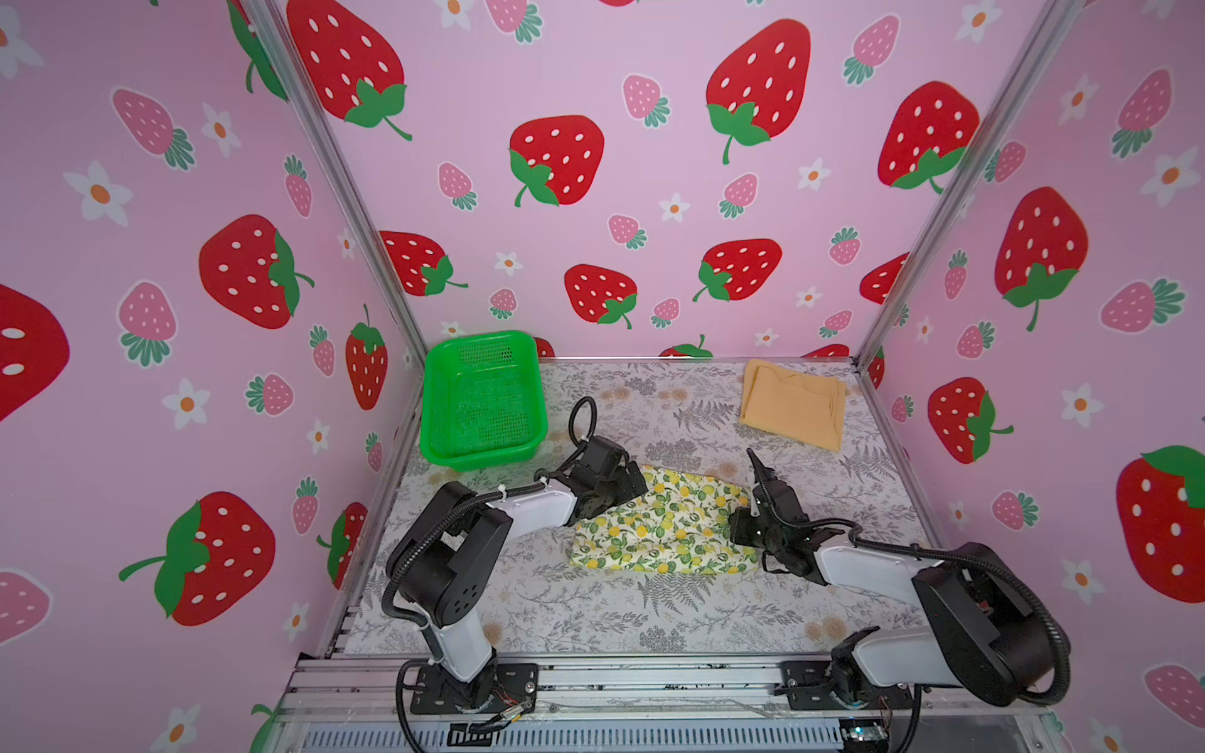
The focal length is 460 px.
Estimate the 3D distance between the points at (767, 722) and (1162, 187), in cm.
90.6
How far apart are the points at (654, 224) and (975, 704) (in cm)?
103.3
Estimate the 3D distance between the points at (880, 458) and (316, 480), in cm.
116.3
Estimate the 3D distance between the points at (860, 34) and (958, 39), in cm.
16.3
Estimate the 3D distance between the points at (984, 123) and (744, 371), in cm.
65.8
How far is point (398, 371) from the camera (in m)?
1.146
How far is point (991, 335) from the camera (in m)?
0.838
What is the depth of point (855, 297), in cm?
113.3
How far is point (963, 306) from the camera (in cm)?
92.5
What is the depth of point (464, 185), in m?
0.920
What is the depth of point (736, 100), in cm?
81.2
